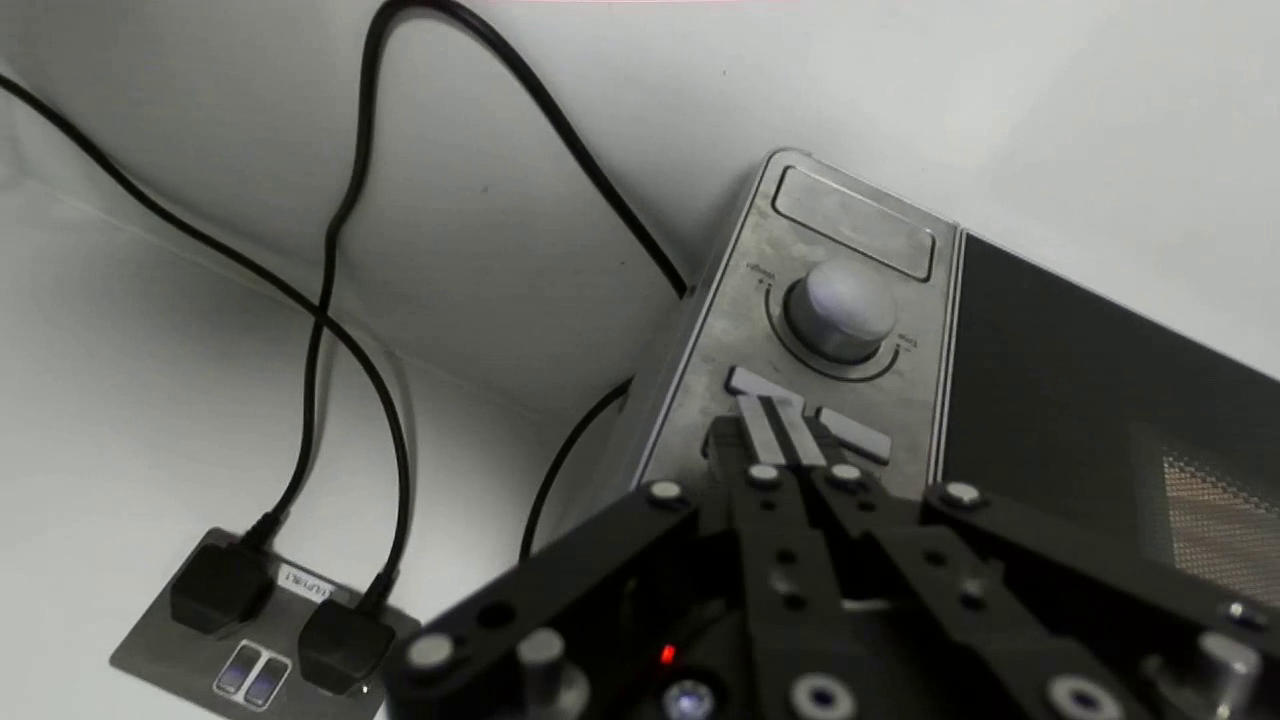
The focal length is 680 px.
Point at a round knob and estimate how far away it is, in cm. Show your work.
Pixel: (842, 311)
Edges: (804, 278), (880, 343)
Apparent span = sqrt((880 - 804)^2 + (343 - 278)^2) = 100 px
Real span: about 2.9 cm
Depth = focal length * real span / apparent span = 680 * 2.9 / 100 = 19.7 cm
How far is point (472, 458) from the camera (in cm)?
48.6
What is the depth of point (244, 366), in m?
0.475
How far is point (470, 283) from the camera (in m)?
0.418
